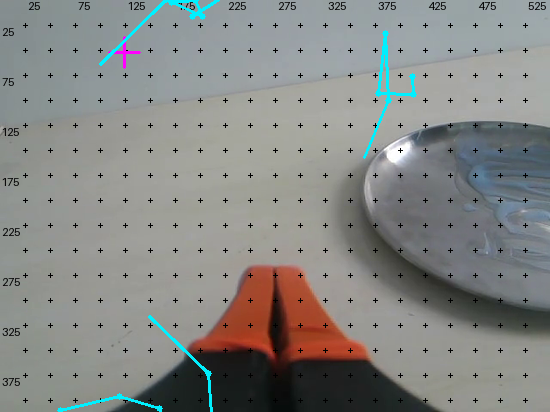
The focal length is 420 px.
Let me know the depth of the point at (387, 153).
45.0 centimeters.
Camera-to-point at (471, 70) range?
61.9 centimeters.
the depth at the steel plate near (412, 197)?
40.1 centimeters.
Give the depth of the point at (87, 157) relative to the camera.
54.8 centimeters.
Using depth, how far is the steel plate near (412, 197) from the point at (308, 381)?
35.8 centimeters.
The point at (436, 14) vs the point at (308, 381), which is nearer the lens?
The point at (308, 381).
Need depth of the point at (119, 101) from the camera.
65.4 centimeters.
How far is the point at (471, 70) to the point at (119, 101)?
52.6 centimeters.
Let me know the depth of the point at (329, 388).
6.5 centimeters.
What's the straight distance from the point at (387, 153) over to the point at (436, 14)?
30.2 centimeters.
